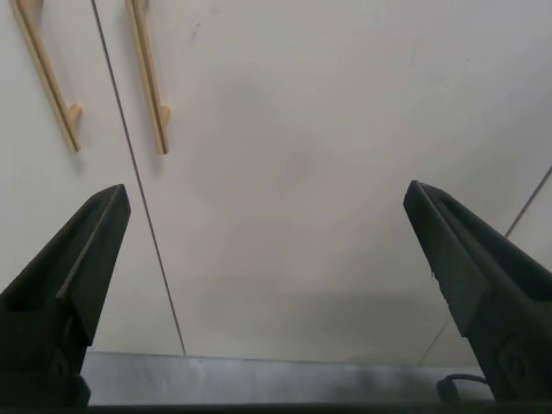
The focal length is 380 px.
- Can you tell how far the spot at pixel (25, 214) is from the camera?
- approximately 41.1 cm
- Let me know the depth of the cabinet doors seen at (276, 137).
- approximately 34.8 cm
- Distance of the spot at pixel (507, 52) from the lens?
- approximately 29.9 cm
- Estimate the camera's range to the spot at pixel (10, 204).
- approximately 40.1 cm
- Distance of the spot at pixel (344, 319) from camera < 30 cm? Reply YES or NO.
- NO
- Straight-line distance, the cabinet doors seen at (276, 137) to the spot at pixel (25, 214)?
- approximately 30.5 cm
